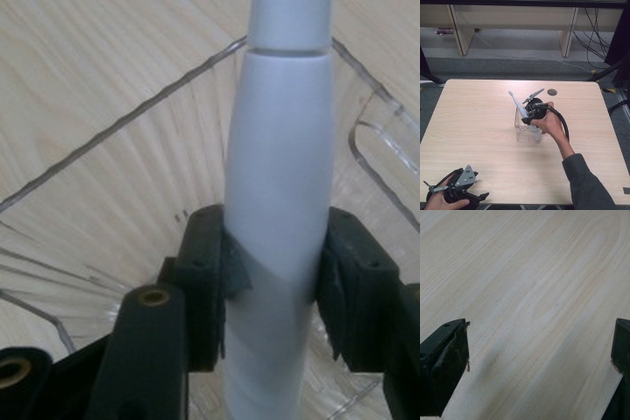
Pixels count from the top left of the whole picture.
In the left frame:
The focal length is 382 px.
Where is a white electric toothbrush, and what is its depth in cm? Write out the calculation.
Location: (275, 217)
Opposite edges: (224, 207), (327, 212)
Span in pixels = sqrt((327 - 224)**2 + (212 - 207)**2) = 103 px
Physical span ~ 2.3 cm
Distance from the camera = focal length * physical span / span in pixels = 382 * 2.3 / 103 = 8.5 cm
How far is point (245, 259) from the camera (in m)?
0.09
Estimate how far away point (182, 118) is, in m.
0.21
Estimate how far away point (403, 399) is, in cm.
6.7
